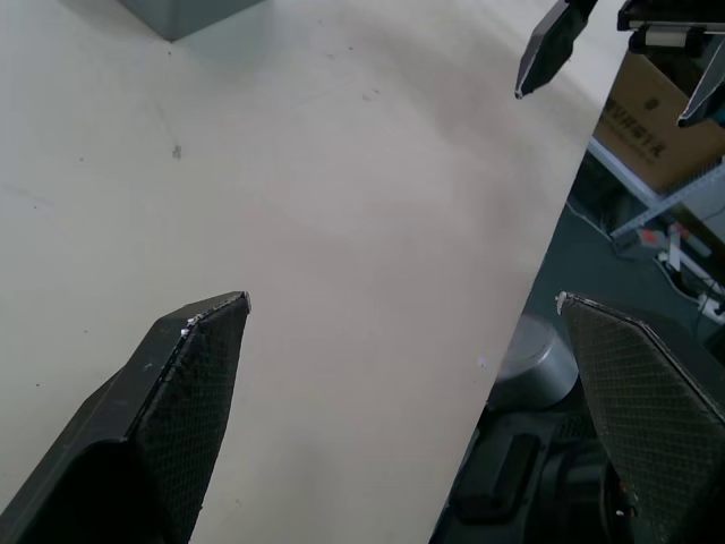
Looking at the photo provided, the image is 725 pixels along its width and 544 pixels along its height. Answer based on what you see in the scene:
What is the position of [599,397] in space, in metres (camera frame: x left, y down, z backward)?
(-0.046, 0.025, -0.086)

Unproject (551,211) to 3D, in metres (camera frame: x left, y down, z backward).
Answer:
(-0.112, -0.034, -0.263)

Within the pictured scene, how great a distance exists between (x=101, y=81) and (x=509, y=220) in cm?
19.4

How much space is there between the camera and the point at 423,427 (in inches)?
6.03

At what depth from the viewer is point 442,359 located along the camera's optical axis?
0.172 meters

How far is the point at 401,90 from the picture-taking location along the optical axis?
24.7cm

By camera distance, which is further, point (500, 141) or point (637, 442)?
point (500, 141)

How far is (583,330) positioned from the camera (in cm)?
9.1

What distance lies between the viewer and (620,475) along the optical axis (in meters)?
0.079

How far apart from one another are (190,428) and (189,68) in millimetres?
160

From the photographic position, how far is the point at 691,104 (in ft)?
0.629

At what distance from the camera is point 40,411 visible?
0.105 meters

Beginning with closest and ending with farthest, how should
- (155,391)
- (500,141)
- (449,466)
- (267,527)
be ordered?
(155,391) → (267,527) → (449,466) → (500,141)

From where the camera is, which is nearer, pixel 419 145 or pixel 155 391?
pixel 155 391

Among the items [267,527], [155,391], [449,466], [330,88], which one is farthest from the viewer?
[330,88]

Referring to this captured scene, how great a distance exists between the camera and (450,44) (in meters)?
0.299

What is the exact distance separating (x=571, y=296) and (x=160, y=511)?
8.6cm

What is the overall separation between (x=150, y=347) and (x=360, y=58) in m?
0.219

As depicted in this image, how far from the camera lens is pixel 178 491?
0.065 metres

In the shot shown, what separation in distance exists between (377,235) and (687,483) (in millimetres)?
138

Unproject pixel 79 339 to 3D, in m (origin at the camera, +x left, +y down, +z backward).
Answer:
(0.075, 0.018, -0.117)

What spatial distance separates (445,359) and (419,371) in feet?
0.048

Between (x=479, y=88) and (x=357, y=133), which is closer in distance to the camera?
(x=357, y=133)
